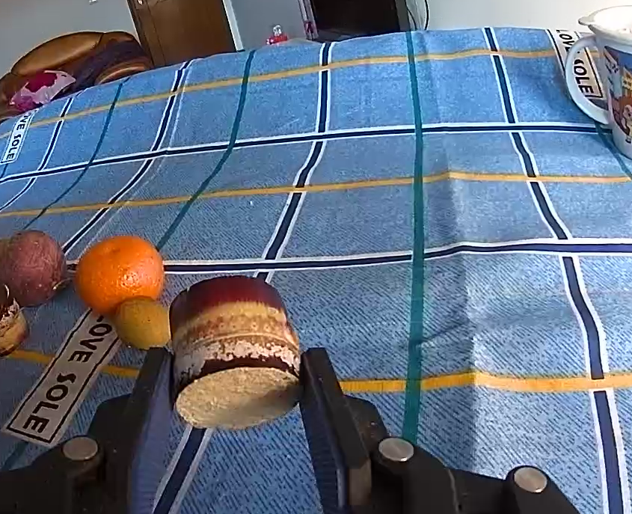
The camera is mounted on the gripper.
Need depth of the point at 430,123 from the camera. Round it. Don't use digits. thirty-five centimetres
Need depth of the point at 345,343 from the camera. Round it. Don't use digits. nineteen centimetres
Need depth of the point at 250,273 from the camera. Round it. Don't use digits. twenty-four centimetres
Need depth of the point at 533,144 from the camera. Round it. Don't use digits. thirty-one centimetres
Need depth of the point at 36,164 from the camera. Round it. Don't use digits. forty-four centimetres
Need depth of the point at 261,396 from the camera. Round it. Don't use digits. eleven centimetres
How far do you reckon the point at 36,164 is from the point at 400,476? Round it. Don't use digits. fifty-one centimetres
